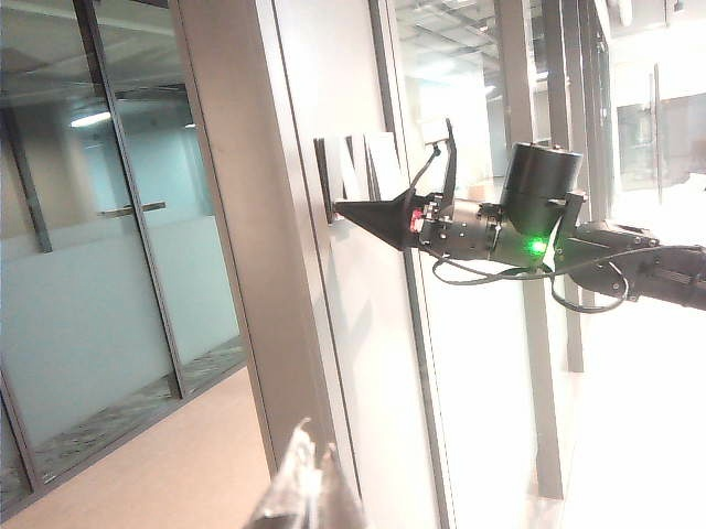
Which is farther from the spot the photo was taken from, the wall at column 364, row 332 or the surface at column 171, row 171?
surface at column 171, row 171

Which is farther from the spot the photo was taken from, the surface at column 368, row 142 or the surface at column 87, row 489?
surface at column 87, row 489

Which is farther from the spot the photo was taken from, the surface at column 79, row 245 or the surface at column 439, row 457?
surface at column 79, row 245

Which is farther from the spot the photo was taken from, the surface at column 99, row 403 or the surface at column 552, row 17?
surface at column 99, row 403

